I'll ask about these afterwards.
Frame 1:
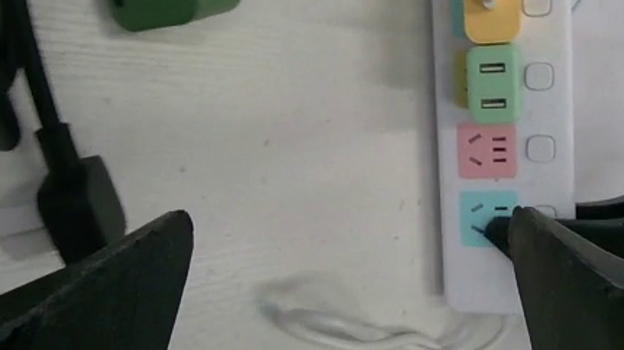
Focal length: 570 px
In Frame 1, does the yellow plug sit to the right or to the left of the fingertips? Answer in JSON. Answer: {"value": "right"}
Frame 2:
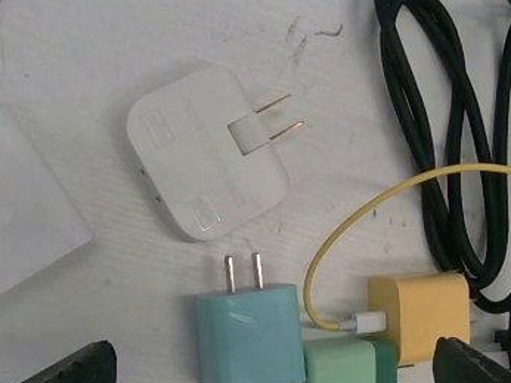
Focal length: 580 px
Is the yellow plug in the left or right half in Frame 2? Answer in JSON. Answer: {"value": "right"}
